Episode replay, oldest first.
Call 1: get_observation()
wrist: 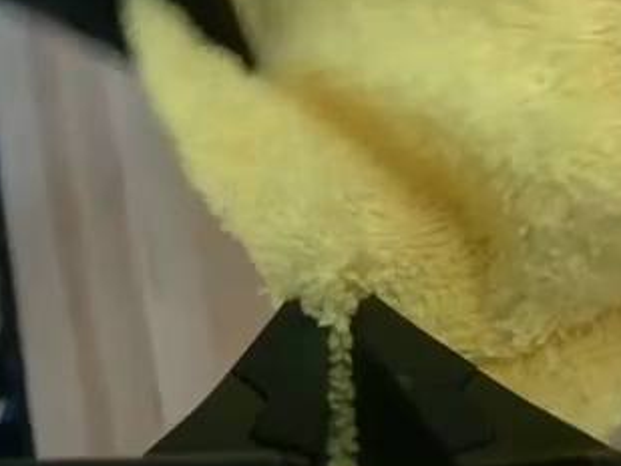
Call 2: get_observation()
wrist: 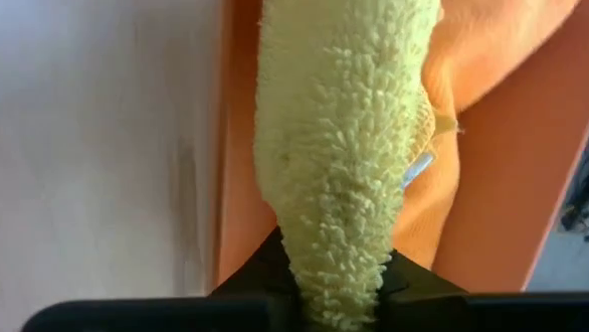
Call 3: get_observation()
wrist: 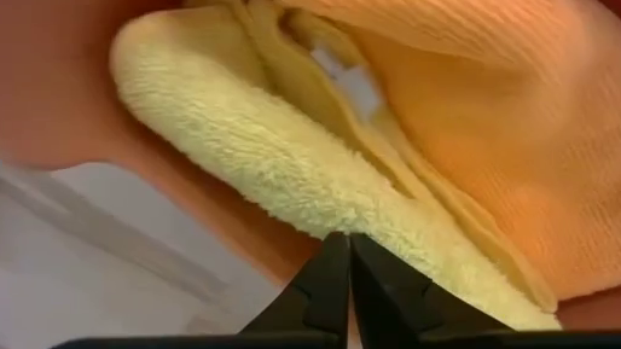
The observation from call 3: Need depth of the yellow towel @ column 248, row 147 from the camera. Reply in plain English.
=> Approximately 10.9 cm.
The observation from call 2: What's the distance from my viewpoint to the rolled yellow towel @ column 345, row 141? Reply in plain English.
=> Depth: 6.6 cm.
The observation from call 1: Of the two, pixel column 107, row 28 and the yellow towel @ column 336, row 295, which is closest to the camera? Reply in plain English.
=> The yellow towel @ column 336, row 295, I think.
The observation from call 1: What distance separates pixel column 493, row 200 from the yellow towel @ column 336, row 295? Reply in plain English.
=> Around 3.1 cm.
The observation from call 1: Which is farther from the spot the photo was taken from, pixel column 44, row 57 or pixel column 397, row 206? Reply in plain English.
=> Pixel column 44, row 57 is more distant.
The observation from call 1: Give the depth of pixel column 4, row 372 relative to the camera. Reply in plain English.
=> Roughly 34.5 cm.
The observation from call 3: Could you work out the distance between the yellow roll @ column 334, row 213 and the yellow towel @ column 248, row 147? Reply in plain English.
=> Around 3.0 cm, point to point.
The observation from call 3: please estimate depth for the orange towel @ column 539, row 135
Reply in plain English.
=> Maybe 11.4 cm.
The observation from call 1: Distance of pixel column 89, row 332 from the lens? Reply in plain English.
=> Roughly 28.4 cm from the viewpoint.
